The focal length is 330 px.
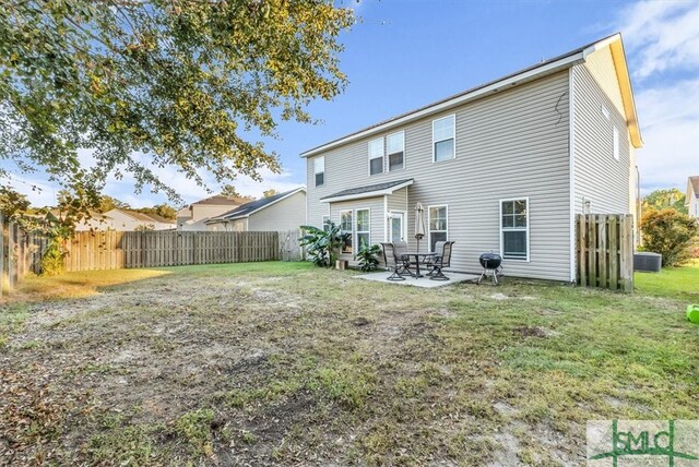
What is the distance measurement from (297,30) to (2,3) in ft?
10.3

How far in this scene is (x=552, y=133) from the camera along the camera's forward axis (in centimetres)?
843

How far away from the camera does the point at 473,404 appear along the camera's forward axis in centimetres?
254

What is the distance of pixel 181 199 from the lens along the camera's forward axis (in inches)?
261

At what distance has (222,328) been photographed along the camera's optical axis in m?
4.69

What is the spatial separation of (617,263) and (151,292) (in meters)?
10.6

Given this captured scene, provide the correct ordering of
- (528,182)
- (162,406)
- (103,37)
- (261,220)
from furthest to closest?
(261,220) → (528,182) → (103,37) → (162,406)

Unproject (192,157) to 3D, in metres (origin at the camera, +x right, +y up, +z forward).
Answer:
(-2.74, 1.33, 5.70)

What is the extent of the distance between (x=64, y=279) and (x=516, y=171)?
43.8 ft

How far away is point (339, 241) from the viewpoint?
12812 mm

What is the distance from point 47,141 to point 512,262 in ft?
32.9

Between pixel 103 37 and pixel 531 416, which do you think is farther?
pixel 103 37

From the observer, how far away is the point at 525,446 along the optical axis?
204 centimetres

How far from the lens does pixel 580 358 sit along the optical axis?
343cm

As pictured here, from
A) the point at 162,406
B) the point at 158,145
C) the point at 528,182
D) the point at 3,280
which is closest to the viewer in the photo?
the point at 162,406

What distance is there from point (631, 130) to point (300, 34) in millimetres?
16047

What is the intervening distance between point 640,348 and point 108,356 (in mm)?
5923

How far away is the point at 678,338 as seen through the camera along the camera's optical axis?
399cm

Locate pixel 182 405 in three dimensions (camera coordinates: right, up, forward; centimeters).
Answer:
(-130, -134, 254)

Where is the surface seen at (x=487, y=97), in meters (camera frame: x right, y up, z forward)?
(4.12, 4.06, 9.73)

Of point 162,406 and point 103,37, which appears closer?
point 162,406

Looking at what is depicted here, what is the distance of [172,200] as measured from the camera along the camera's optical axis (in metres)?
6.52

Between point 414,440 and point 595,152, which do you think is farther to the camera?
point 595,152
